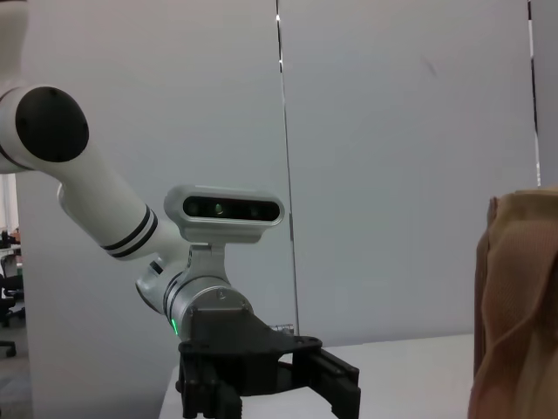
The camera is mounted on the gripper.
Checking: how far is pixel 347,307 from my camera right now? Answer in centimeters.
83.5
